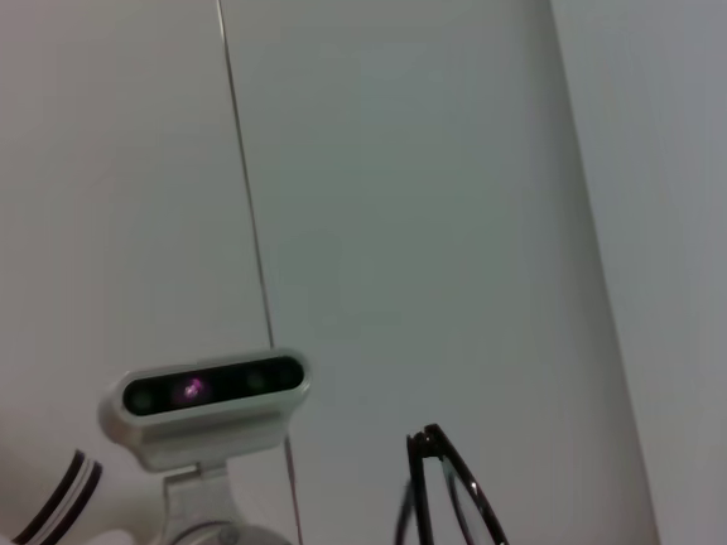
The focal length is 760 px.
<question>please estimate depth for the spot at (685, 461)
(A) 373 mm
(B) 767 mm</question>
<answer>(B) 767 mm</answer>
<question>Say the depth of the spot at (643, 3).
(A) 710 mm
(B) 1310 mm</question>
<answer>(A) 710 mm</answer>
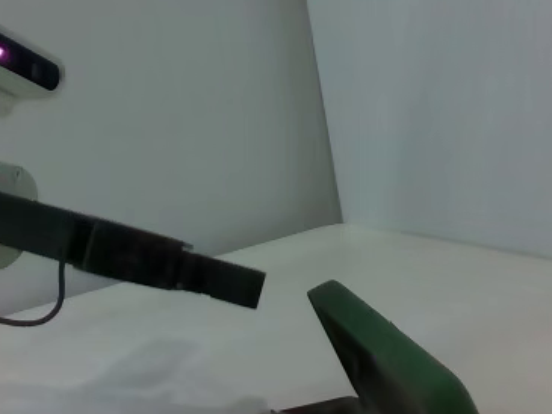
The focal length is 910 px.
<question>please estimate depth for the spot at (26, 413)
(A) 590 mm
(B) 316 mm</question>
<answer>(A) 590 mm</answer>
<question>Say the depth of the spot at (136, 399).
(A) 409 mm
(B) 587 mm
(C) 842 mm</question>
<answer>(B) 587 mm</answer>
